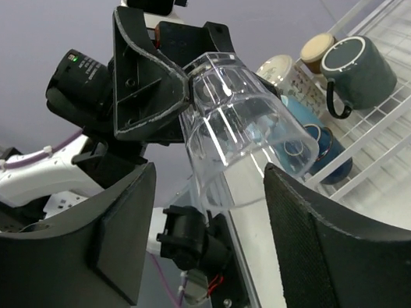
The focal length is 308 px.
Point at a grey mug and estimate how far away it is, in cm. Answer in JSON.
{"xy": [357, 70], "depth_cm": 44.5}
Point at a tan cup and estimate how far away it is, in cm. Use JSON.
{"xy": [316, 48], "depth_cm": 53.6}
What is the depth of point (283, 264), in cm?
10.8
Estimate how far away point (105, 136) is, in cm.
33.7
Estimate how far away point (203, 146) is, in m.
0.160
